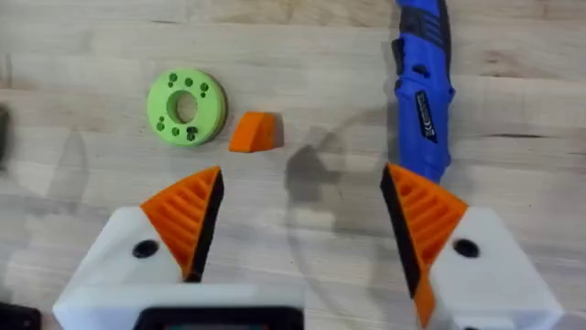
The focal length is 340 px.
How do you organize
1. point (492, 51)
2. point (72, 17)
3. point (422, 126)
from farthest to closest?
point (72, 17)
point (492, 51)
point (422, 126)

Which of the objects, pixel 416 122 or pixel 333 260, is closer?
pixel 416 122

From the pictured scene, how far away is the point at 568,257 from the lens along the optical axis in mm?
336

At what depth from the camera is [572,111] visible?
327mm

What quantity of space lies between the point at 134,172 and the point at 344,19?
30.3 cm

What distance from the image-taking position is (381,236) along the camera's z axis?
14.36 inches

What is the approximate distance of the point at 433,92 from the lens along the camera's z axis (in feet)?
1.014

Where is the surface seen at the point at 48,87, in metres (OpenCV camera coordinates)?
(-0.312, -0.091, 0.418)

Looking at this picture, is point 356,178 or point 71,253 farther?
point 71,253

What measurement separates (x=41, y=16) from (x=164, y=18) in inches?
6.47

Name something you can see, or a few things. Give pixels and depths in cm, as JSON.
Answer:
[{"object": "blue screwdriver", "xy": [423, 87], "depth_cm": 30.9}]

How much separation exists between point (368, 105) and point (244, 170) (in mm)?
155

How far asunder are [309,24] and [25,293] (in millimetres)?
502

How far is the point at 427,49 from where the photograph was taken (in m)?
0.310

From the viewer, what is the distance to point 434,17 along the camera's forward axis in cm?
30.9

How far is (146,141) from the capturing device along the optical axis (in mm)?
402

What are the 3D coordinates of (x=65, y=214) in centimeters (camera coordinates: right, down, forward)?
(-29.5, 6.9, 42.6)

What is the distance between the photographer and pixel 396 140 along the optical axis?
35.5 cm
